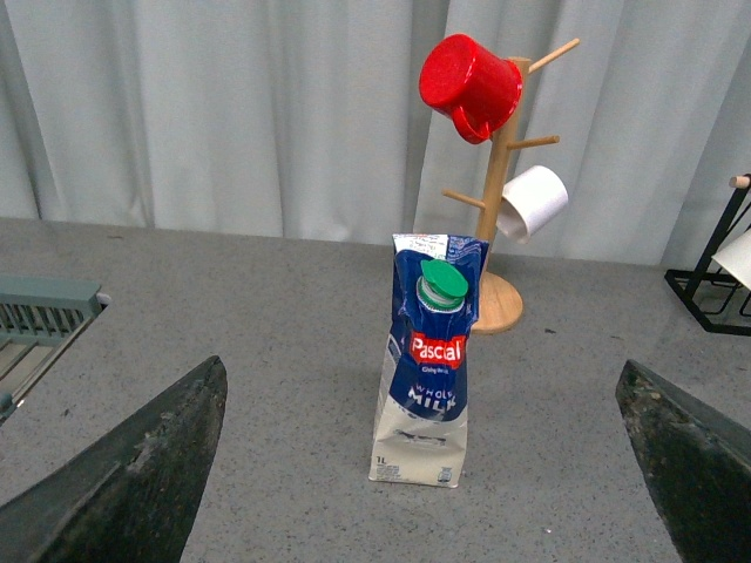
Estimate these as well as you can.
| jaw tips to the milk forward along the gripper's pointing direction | 5.9 in. |
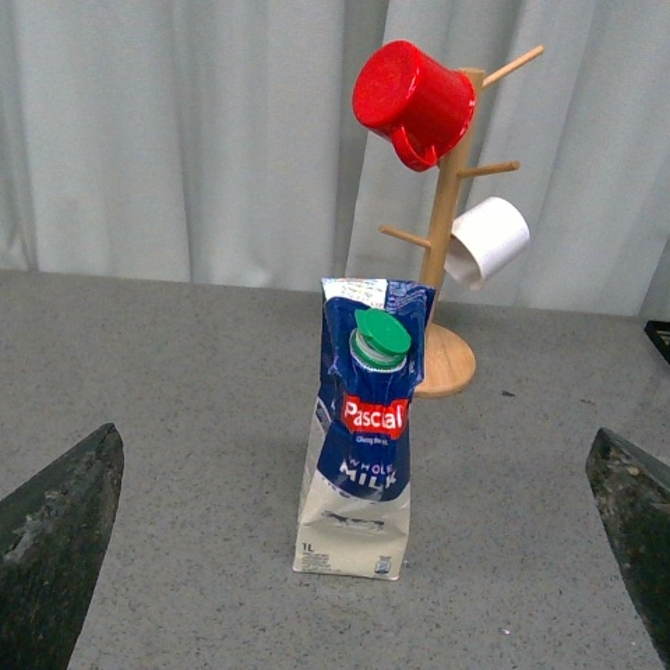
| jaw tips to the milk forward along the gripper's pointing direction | 5.9 in. |
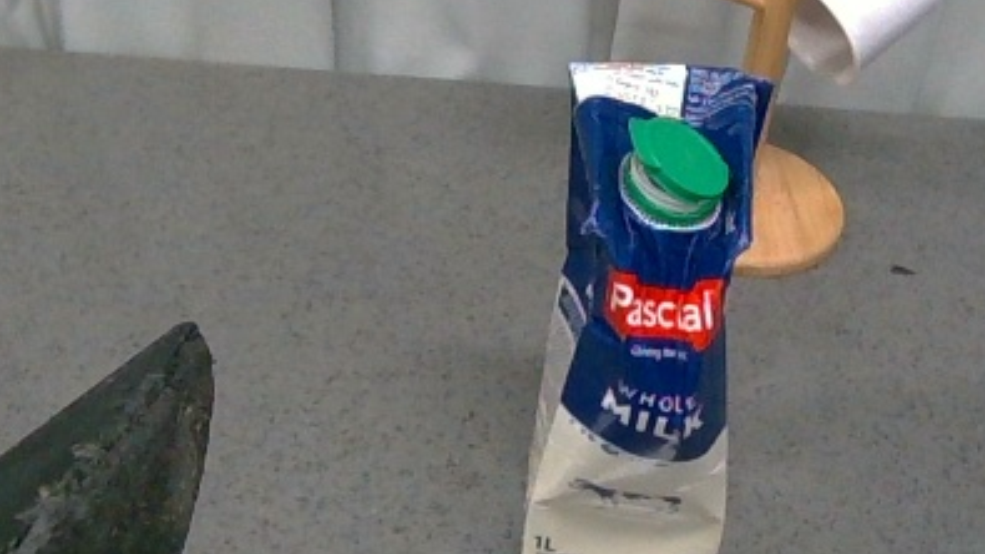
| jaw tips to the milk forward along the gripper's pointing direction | 5.8 in. |
